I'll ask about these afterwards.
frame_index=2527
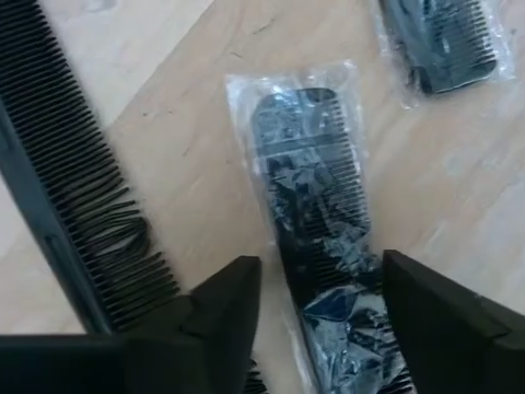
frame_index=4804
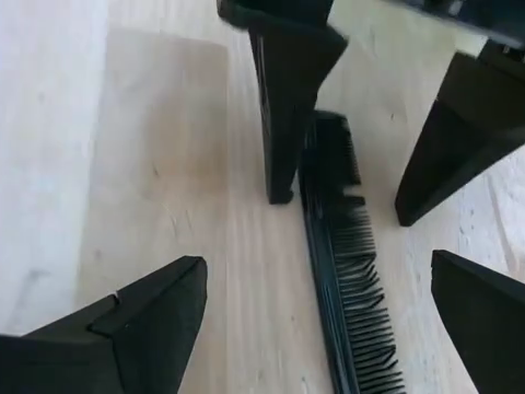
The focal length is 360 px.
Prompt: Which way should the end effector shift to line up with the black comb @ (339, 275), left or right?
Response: right

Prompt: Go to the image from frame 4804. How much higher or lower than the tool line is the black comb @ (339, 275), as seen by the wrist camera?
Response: 23 mm down

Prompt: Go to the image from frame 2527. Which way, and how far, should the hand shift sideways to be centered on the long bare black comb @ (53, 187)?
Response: 72 mm left

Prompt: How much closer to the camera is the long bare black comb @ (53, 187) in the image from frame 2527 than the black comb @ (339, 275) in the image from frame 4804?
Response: 53 mm

